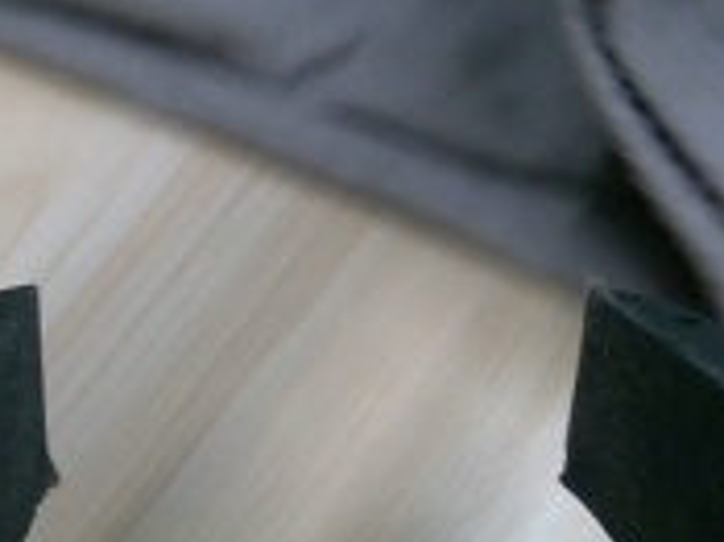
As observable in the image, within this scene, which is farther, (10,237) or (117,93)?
(117,93)

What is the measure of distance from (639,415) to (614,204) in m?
0.086

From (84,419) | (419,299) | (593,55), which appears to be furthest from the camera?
(593,55)

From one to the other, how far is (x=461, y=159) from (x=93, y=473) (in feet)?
0.284

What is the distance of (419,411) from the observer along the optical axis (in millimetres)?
139

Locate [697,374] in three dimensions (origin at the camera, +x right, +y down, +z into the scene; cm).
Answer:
(2.8, 0.9, 8.1)

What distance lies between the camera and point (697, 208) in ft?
0.527

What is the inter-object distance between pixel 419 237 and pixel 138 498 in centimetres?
6.5

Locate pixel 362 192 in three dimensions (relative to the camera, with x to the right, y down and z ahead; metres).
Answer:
(-0.001, -0.014, 0.159)

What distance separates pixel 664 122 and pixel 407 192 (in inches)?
1.93

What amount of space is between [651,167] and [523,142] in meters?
0.023

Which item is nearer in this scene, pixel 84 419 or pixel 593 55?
pixel 84 419

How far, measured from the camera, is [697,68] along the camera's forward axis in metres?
0.185

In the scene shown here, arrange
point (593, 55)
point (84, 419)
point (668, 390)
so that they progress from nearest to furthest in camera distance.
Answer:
point (668, 390) < point (84, 419) < point (593, 55)

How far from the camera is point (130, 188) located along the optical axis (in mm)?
149

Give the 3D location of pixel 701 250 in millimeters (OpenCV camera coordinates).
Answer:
(53, -3, 153)

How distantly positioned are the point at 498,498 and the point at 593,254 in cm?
4.9

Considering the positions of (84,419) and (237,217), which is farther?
(237,217)

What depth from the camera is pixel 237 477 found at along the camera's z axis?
12.6 centimetres

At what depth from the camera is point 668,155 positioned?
0.168m

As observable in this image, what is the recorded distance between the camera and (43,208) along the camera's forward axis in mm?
142

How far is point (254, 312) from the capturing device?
0.464ft

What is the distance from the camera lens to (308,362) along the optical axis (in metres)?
0.139
